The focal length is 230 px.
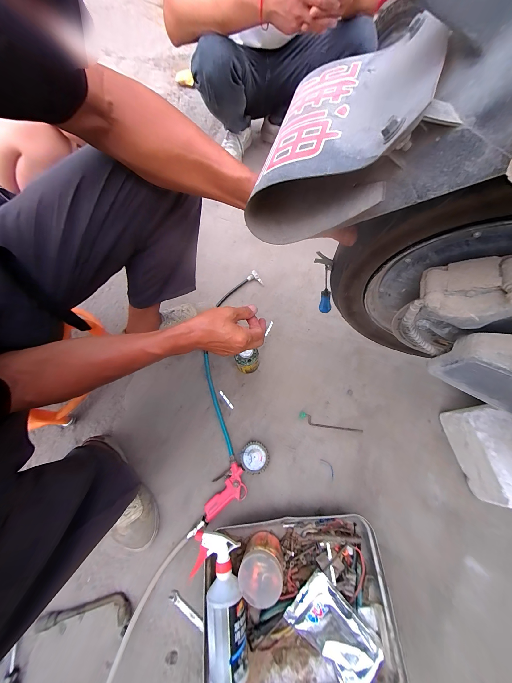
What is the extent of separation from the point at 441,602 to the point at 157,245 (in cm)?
93.6

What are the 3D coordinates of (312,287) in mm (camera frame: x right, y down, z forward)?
(190, -180, 773)

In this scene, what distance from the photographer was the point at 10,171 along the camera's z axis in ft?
1.780

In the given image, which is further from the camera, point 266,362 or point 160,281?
point 266,362

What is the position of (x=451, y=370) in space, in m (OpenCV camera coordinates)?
(0.236, 0.035, 0.278)

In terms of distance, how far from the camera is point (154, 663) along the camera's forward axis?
1.447ft

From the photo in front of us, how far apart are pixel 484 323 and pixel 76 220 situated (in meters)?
0.562

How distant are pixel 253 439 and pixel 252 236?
0.705 metres

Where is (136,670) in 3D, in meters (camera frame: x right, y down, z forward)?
(-0.227, 0.627, 0.439)

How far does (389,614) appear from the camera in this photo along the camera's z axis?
434mm

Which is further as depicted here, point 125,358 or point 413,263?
point 125,358

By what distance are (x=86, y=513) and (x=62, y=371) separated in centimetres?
21.8

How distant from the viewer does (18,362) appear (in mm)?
310

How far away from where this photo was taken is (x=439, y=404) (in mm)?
633

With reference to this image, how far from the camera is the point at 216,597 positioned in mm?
423

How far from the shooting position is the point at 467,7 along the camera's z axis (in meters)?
0.132

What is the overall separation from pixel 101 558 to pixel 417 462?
0.775m

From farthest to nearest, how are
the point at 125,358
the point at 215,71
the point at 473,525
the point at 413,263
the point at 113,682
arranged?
1. the point at 215,71
2. the point at 473,525
3. the point at 113,682
4. the point at 125,358
5. the point at 413,263

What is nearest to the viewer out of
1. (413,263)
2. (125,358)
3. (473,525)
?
(413,263)

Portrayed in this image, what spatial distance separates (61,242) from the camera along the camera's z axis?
1.218ft

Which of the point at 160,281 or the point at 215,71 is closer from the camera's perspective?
the point at 160,281

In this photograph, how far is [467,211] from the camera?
0.218 metres

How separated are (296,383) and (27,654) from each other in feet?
2.506
